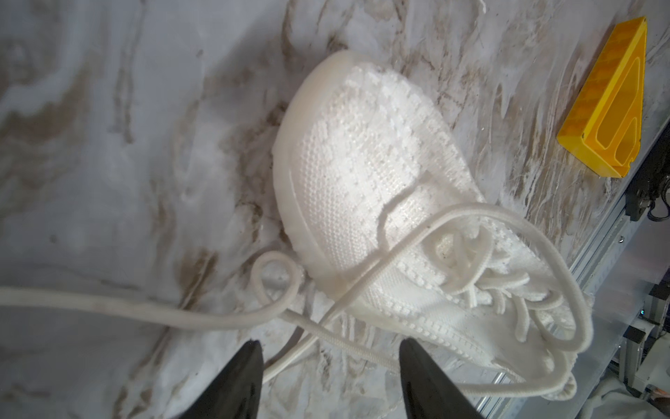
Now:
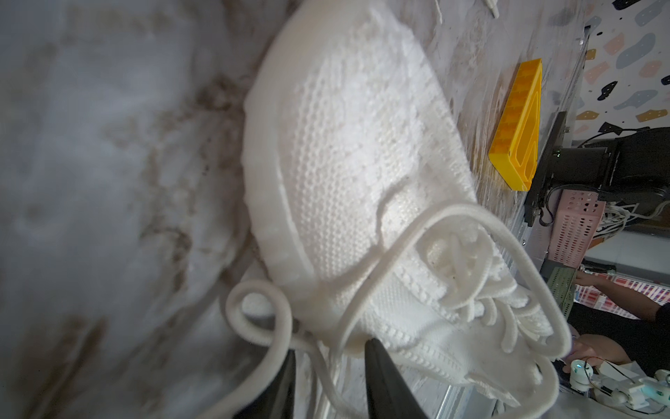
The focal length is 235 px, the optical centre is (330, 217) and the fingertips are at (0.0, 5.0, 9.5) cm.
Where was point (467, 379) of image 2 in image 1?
[494, 364]
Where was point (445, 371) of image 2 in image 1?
[462, 350]
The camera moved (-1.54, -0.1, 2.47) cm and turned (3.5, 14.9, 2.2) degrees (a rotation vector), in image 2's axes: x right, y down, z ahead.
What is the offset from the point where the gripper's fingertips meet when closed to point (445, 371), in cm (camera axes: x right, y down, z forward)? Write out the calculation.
Same point in image 1: (462, 350)
Lens distortion: small
With the camera's turn undone = (462, 350) rotated by (-3.5, -14.9, -2.2) degrees = (398, 351)
Shift in x = 398 - 445 = -47 px
Pixels from centre = 398 - 330 = 68 px
Depth = (focal length * move right - pixels from centre * move ahead) / shift = (235 * (-1.54) - 68 * 2.47) / (-47) = (-361.9 - 167.96) / (-47) = -529.86 / (-47) = 11.3 cm
Right of the camera ≈ 5.5 cm
Down from the camera ≈ 6.9 cm
Offset = (right, down, depth) - fingertips = (5.5, 6.9, 11.3) - (0.0, 5.0, 9.5) = (5.5, 1.9, 1.8) cm
Is that point where the fingertips would close? no
